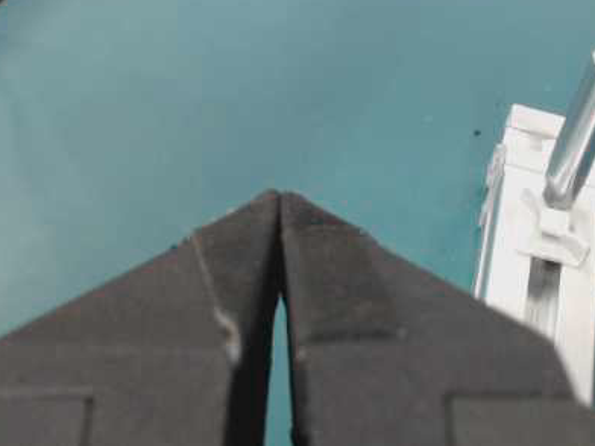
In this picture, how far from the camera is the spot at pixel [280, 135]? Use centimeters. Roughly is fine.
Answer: 33 centimeters
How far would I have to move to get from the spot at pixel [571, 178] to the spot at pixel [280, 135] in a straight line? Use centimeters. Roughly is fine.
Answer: 10 centimeters
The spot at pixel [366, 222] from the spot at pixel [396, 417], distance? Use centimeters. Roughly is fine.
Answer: 23 centimeters
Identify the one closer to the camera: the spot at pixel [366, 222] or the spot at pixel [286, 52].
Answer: The spot at pixel [366, 222]
